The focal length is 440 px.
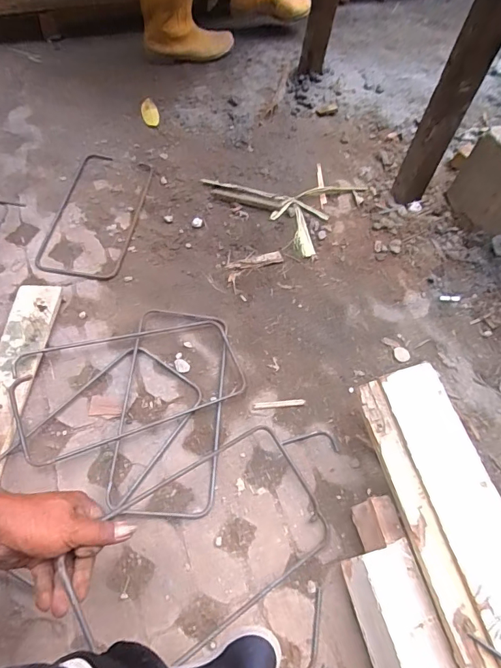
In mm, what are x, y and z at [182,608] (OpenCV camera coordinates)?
(-89, 362, 576)

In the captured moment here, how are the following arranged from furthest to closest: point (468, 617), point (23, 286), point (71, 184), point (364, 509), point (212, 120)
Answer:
point (212, 120), point (71, 184), point (23, 286), point (364, 509), point (468, 617)

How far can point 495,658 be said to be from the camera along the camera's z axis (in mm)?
464

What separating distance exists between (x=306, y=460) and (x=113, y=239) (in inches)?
22.94

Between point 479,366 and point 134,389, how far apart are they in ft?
2.034

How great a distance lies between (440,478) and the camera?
0.551 metres

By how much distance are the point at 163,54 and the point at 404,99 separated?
69.0cm

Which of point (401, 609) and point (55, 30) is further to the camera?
point (55, 30)

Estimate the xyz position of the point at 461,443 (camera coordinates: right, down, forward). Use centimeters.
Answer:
(27.2, 14.1, 56.2)

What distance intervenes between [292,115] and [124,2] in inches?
23.88

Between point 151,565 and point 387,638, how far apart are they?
31.1 cm

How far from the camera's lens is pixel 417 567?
55.2cm

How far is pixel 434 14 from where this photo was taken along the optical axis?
1440 mm

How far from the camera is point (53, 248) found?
87.5cm

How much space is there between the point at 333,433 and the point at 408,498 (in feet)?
0.594

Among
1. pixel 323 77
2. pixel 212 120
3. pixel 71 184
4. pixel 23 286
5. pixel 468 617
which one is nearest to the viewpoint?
pixel 468 617

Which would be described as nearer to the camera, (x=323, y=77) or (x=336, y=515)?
(x=336, y=515)

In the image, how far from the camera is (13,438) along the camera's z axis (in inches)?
26.00

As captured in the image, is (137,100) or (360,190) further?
(137,100)

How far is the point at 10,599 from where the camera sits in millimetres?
560

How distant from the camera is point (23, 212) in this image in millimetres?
907

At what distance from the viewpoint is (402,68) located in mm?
1309

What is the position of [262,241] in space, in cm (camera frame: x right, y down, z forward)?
(2.6, -19.8, 93.5)
